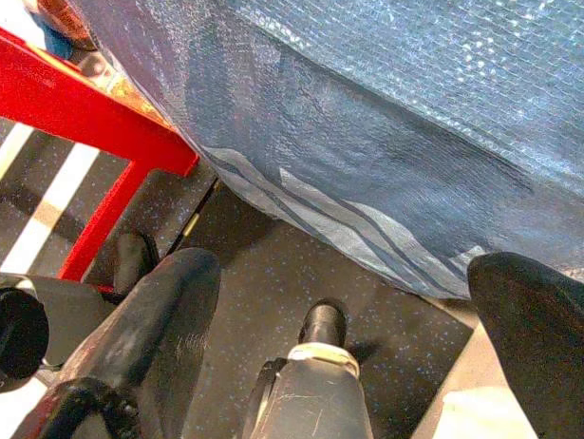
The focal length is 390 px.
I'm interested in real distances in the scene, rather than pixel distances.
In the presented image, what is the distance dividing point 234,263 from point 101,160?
0.296 meters

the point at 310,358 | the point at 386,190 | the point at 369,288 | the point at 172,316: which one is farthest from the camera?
the point at 369,288

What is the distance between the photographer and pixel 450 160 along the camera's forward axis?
0.155m

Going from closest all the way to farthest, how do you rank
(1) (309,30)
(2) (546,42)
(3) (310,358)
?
(2) (546,42) → (1) (309,30) → (3) (310,358)

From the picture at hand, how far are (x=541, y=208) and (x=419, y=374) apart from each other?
544mm

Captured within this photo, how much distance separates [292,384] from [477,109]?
19.4 cm

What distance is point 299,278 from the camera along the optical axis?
2.095 ft

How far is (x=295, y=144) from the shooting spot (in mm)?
218

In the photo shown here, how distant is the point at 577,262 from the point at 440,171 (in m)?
0.080

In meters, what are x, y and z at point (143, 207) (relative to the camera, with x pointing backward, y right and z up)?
(-0.680, -0.261, 0.021)

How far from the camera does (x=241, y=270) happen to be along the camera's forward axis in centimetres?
65.2

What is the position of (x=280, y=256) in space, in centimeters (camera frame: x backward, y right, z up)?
(-64.2, -1.9, -6.1)

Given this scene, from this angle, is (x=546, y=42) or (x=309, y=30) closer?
(x=546, y=42)

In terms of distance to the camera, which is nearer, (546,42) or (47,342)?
(546,42)

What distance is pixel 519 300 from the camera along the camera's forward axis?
0.272 ft

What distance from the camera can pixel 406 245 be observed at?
272mm

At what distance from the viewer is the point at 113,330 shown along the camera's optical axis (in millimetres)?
63

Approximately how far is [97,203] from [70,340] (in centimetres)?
32.6

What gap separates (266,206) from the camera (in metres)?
0.384

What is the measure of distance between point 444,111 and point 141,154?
1.626ft

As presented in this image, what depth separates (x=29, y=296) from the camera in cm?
36.5

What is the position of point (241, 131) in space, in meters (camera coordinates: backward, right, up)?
(-0.256, -0.033, 0.059)
